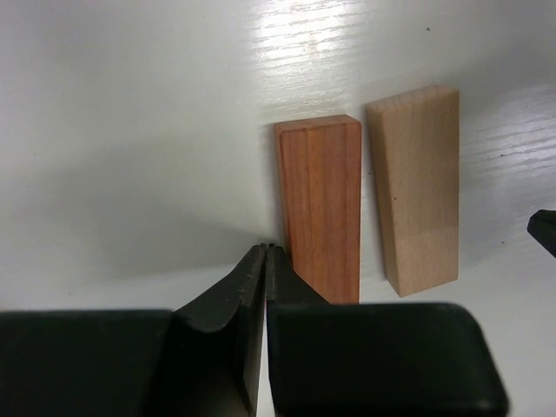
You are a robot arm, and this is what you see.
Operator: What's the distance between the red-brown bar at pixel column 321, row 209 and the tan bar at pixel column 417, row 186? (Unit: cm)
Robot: Approximately 4.0 cm.
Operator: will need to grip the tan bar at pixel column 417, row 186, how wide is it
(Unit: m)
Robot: Approximately 0.033 m.
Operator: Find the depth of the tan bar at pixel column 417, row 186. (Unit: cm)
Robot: Approximately 13.4 cm.
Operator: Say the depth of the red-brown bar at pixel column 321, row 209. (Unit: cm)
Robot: Approximately 13.1 cm.
